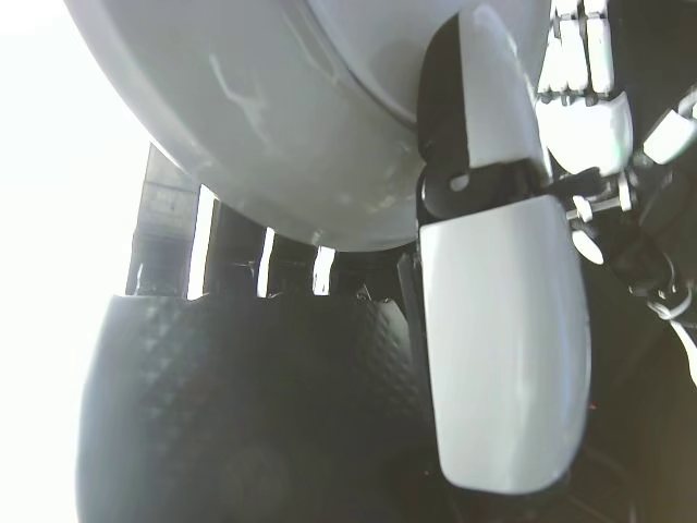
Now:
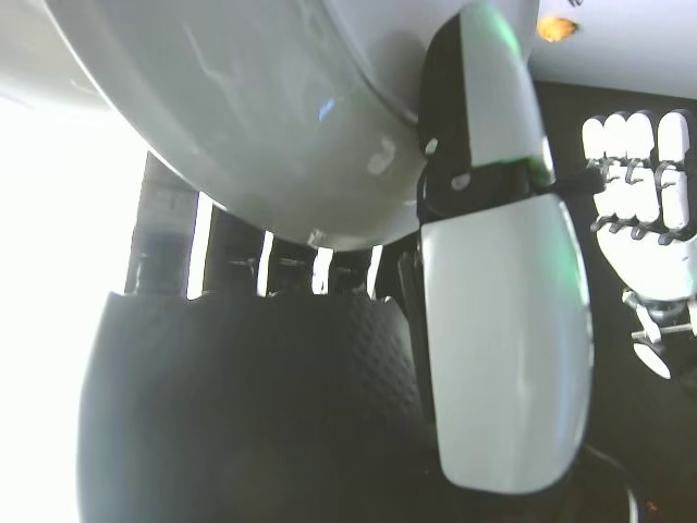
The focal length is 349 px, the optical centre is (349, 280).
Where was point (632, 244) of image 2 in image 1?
[564, 115]
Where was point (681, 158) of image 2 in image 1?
[606, 7]
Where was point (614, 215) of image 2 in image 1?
[547, 88]
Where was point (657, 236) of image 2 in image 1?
[586, 103]
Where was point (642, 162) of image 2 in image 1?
[570, 19]
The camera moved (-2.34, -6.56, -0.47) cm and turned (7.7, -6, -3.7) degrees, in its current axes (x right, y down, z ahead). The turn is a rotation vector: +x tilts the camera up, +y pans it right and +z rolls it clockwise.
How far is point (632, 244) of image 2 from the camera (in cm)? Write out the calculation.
Same point in image 1: (564, 115)
Lens distortion: too large to triangulate
Estimated depth ≈ 31.7 cm
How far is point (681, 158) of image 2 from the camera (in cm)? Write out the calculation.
Same point in image 1: (606, 7)
Lens distortion: too large to triangulate
Estimated depth ≈ 24.9 cm
